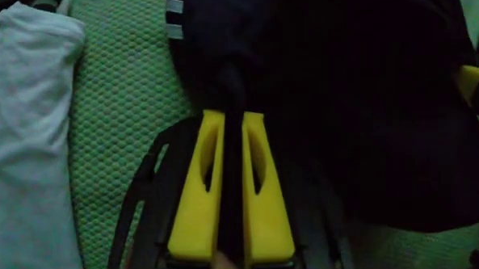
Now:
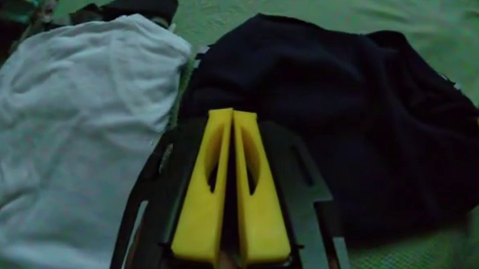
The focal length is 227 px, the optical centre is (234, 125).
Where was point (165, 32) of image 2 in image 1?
[47, 16]
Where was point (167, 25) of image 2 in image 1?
[56, 4]
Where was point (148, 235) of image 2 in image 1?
on the gripper
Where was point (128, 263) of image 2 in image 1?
on the gripper
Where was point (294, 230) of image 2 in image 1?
on the gripper
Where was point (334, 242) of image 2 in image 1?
on the gripper
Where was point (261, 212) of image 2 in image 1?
moved
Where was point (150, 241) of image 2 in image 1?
on the gripper
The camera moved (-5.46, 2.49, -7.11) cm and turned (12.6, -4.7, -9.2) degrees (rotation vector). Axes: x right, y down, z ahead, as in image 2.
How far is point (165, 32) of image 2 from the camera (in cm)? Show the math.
In image 1: (47, 16)
Lens distortion: too large to triangulate
Estimated depth ≈ 24.4 cm
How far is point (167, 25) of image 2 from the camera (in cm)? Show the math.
In image 1: (56, 4)
Lens distortion: too large to triangulate
Estimated depth ≈ 26.9 cm
